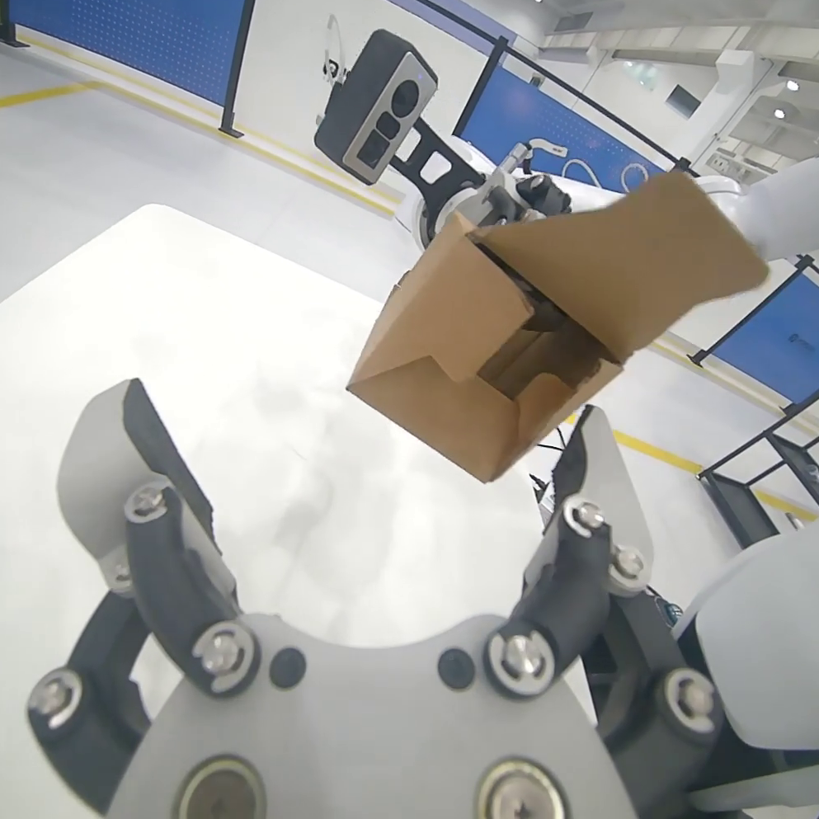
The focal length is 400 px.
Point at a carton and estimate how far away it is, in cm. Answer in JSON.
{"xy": [451, 394], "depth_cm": 16.6}
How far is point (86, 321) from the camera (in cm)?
36.4
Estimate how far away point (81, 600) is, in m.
0.224
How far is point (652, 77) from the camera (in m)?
4.062
